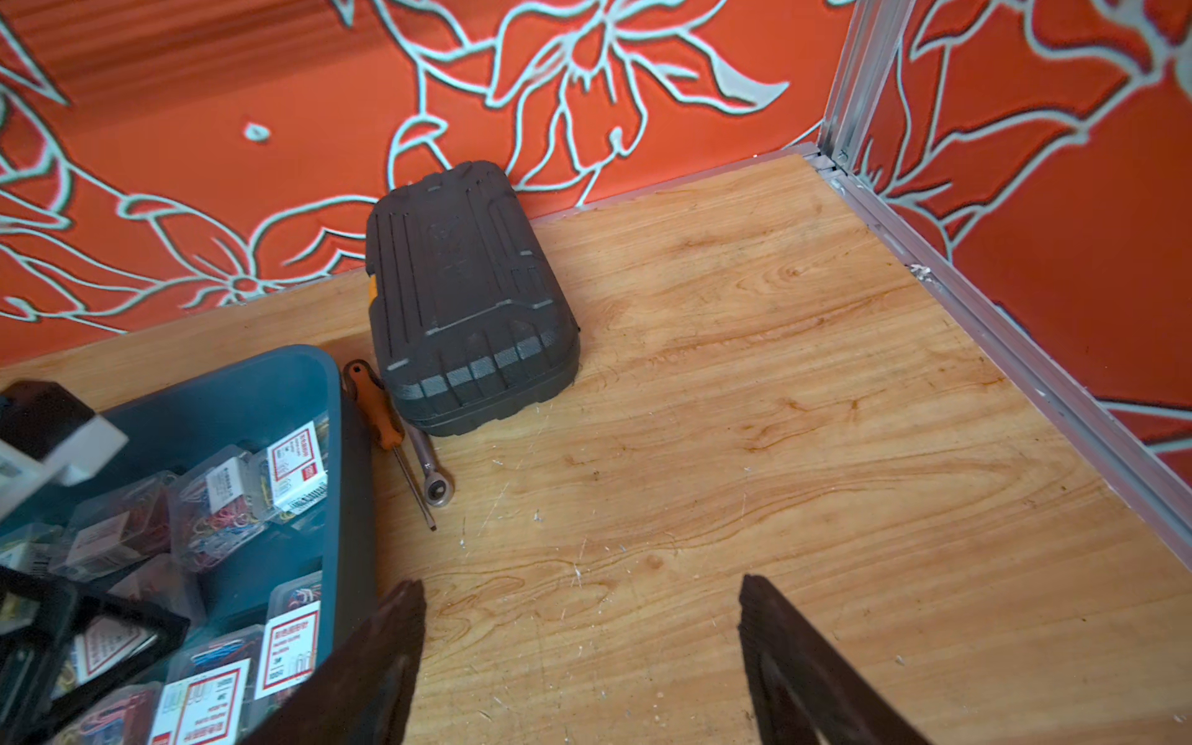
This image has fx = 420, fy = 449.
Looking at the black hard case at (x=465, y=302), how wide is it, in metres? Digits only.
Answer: 0.136
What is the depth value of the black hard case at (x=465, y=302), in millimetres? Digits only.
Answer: 304
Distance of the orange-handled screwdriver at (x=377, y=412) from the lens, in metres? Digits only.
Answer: 0.327
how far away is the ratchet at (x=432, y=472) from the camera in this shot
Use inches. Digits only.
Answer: 11.9
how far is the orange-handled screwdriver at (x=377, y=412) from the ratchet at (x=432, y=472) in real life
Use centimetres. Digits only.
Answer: 6.8
